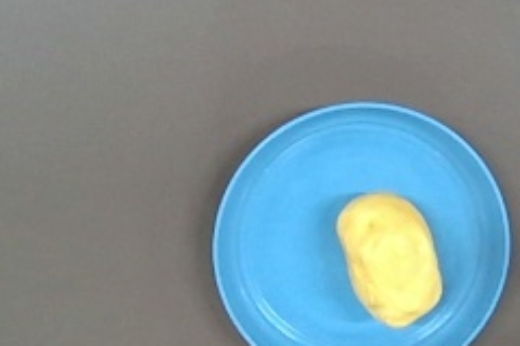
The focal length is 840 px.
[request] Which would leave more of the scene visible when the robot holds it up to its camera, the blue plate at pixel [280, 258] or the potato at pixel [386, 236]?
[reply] the potato
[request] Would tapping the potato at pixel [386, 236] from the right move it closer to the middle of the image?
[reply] yes
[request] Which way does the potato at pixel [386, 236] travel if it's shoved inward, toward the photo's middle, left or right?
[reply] left
